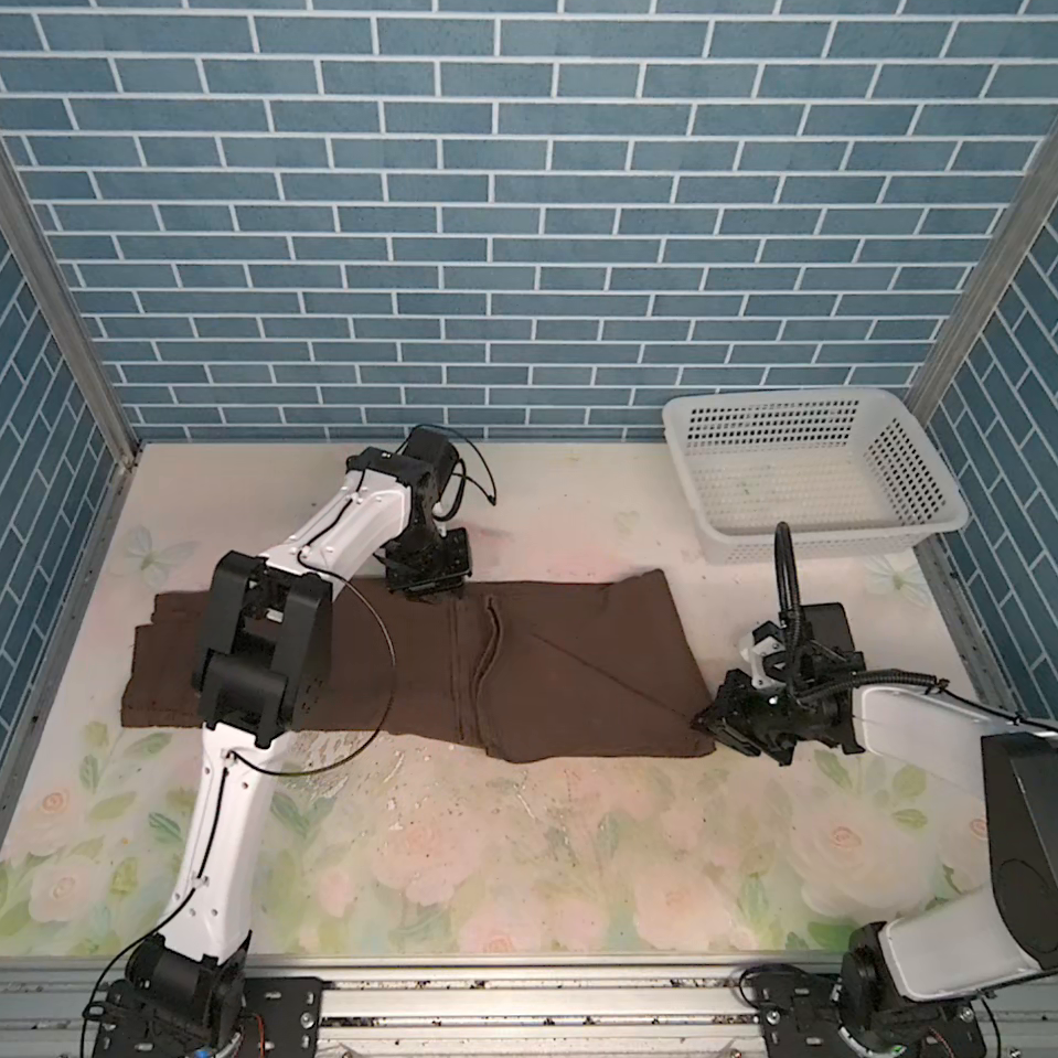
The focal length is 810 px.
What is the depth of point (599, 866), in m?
0.848
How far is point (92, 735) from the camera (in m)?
0.940
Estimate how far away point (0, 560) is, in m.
0.945
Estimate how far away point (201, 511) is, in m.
1.151
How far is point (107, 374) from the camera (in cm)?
116.8
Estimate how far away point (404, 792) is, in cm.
89.4
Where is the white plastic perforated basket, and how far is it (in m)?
(768, 476), 1.199 m
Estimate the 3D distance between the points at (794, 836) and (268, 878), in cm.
55.6
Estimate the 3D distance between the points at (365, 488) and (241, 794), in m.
0.281
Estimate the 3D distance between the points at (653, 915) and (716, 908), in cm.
6.4
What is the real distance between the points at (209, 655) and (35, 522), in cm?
54.5
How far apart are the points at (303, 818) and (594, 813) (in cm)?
31.4
